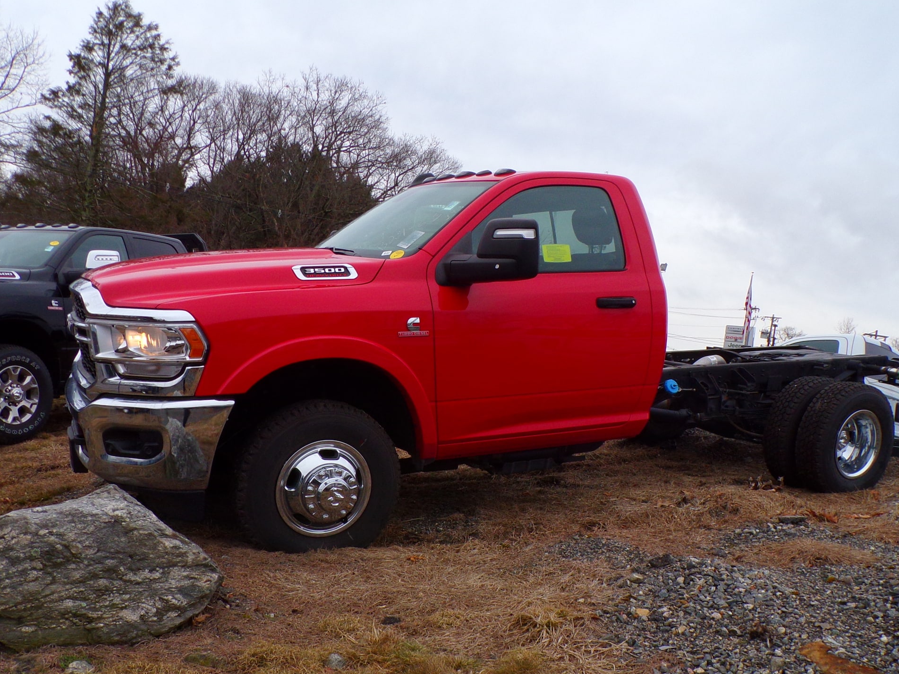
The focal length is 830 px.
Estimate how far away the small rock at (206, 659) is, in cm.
303.1
